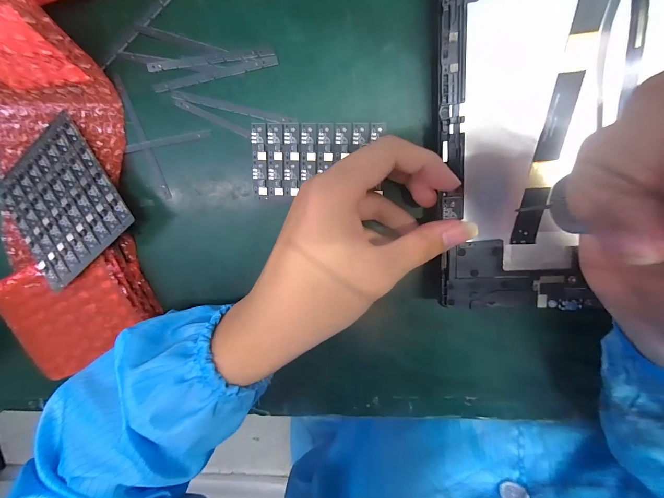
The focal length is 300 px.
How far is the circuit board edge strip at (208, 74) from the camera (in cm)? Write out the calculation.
Endpoints: (153, 86), (276, 58)
True span ≈ 8.9 cm
Span in the image = √((276 - 153)² + (86 - 58)²) = 126 px
Distance from the camera = focal length × true span / span in the image = 300 × 8.9 / 126 = 21.2 cm
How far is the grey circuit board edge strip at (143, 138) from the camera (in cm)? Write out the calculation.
Endpoints: (112, 74), (169, 199)
True span ≈ 10.5 cm
Span in the image = √((169 - 112)² + (199 - 74)²) = 137 px
Distance from the camera = focal length × true span / span in the image = 300 × 10.5 / 137 = 23.0 cm
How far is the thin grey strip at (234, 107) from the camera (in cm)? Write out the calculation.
Endpoints: (173, 92), (295, 121)
True span ≈ 9.0 cm
Span in the image = √((295 - 173)² + (121 - 92)²) = 125 px
Distance from the camera = focal length × true span / span in the image = 300 × 9.0 / 125 = 21.6 cm
